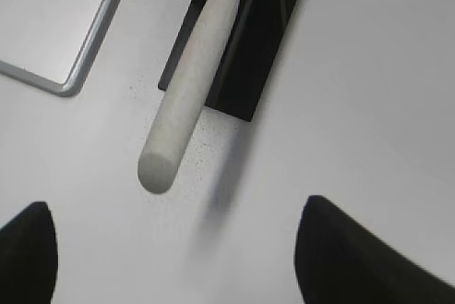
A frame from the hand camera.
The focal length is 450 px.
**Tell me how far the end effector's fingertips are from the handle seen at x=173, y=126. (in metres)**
0.086 m.

